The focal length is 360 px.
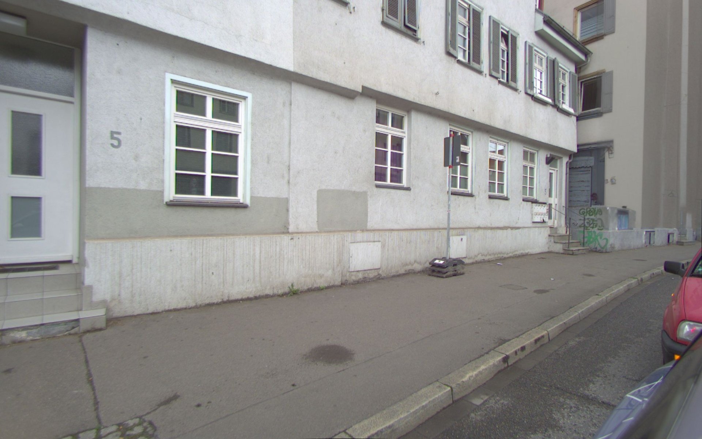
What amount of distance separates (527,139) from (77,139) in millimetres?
11518

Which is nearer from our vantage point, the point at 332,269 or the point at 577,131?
the point at 332,269

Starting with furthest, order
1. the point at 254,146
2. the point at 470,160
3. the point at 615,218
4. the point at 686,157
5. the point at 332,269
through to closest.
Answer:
the point at 686,157 > the point at 615,218 > the point at 470,160 > the point at 332,269 > the point at 254,146

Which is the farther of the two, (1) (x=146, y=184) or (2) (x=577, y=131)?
(2) (x=577, y=131)

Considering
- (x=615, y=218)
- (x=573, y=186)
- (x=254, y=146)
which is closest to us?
(x=254, y=146)

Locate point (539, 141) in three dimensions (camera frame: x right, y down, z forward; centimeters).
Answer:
(636, -233, 1192)

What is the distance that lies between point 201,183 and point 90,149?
1.37 m

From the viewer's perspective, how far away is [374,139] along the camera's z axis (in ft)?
23.9

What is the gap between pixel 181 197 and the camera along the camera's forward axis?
5.06 metres

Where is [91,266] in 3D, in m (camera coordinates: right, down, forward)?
(-2.94, 0.57, 4.20)

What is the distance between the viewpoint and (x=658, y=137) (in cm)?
1493

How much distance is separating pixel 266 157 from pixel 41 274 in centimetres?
317

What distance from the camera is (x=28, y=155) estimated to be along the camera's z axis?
5435 millimetres

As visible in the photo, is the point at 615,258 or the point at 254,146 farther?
the point at 615,258

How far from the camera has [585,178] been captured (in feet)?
46.0

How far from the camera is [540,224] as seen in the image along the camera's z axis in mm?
12144

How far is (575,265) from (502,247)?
5.98ft

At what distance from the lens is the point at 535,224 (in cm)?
1199

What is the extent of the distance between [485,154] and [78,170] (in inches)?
358

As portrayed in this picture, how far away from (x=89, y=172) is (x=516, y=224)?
1075 cm

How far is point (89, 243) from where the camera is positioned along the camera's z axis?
418 cm

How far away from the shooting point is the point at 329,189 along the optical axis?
21.5 feet

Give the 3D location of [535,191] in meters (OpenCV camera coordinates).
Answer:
(6.33, -0.76, 12.15)
